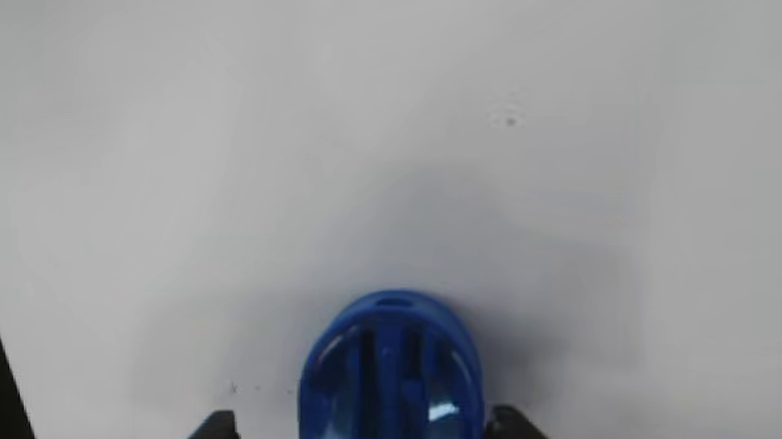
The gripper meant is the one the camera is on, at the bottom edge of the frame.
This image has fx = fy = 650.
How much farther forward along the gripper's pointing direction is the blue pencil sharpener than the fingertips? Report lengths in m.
0.008
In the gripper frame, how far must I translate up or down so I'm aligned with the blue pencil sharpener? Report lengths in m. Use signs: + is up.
0.003
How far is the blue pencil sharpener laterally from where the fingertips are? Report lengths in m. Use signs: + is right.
0.007
